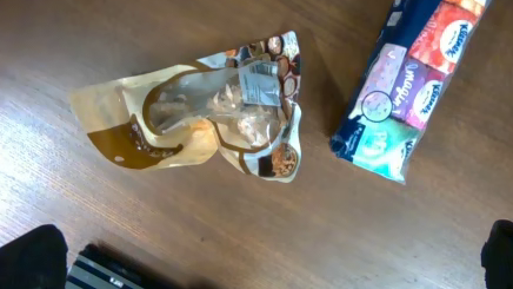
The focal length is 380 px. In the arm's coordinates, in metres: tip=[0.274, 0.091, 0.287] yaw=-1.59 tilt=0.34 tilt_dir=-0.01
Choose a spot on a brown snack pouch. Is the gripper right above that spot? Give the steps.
Brown snack pouch: pixel (212, 104)
Going straight down, the gripper lands at: (292, 114)
Gap right in the picture ≈ -0.075 m
Gap up in the picture ≈ 0.008 m
Picture right, in the arm's axes = (cos(yaw), sin(yaw)) = (cos(-1.59), sin(-1.59)) = (-0.019, -1.000)
Picture up, in the arm's axes = (-sin(yaw), cos(yaw)) = (1.000, -0.019)
Move = gap right * picture right + gap up * picture up = -0.075 * (-0.019, -1.000) + 0.008 * (1.000, -0.019) = (0.009, 0.075) m
New position = tip + move = (0.274, 0.091) + (0.009, 0.075) = (0.283, 0.166) m
Distance to move = sqrt(0.009^2 + 0.075^2) = 0.076 m
Lined up (within 0.02 m)? 0.076 >= 0.02, so no
